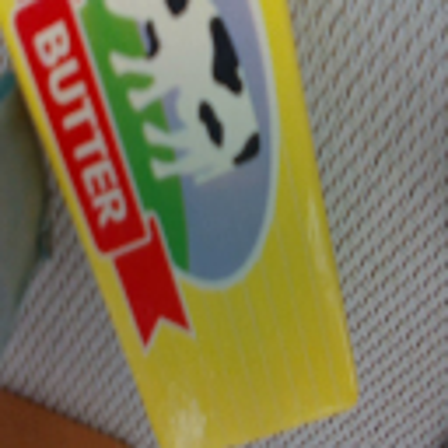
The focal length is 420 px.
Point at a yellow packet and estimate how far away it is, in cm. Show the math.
Position in the image: (176, 138)
Opposite edges: (78, 230), (315, 185)
Apparent span = √((315 - 78)² + (230 - 185)²) = 241 px
Actual span ≈ 3.6 cm
Depth = focal length × actual span / apparent span = 420 × 3.6 / 241 = 6.3 cm
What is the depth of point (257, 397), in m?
0.071
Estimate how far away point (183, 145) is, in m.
0.059
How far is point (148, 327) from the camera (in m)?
0.069
